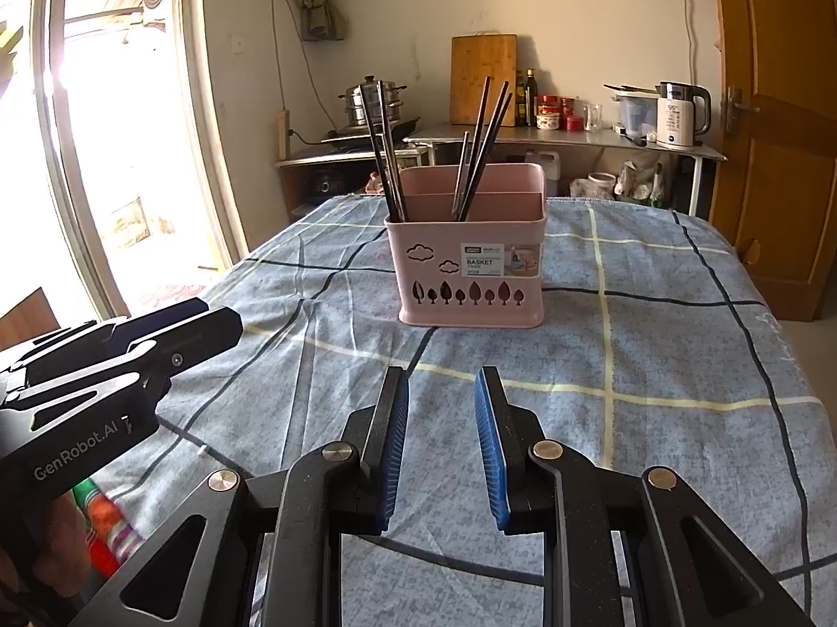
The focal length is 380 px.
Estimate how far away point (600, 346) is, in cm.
31.8
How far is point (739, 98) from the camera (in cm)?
92.9
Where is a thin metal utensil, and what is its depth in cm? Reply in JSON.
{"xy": [387, 131], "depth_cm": 33.9}
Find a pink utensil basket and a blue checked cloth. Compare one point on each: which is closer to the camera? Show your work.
Pink utensil basket: pixel (476, 272), depth ≈ 34.9 cm
Blue checked cloth: pixel (657, 358), depth ≈ 29.4 cm
Comparison: 29.4 < 34.9
Closer to the camera: blue checked cloth
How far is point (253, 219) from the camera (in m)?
1.52
